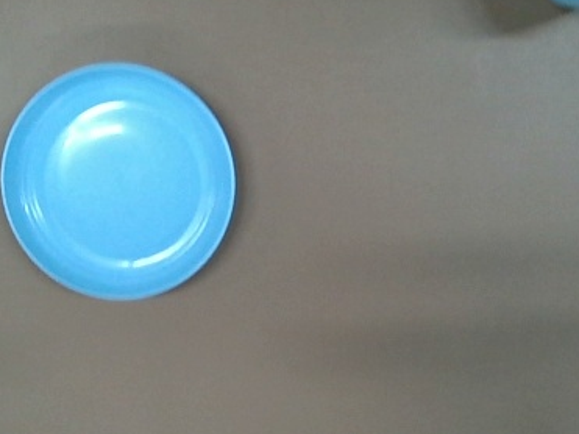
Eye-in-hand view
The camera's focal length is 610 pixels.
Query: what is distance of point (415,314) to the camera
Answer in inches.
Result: Roughly 22.0 inches.
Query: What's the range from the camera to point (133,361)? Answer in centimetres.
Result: Roughly 54.0 centimetres.
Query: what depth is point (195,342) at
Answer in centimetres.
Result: Roughly 54.3 centimetres.
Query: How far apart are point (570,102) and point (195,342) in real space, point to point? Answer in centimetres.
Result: Roughly 38.8 centimetres.
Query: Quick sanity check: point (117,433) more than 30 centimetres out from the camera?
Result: Yes.
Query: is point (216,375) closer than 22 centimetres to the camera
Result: No.
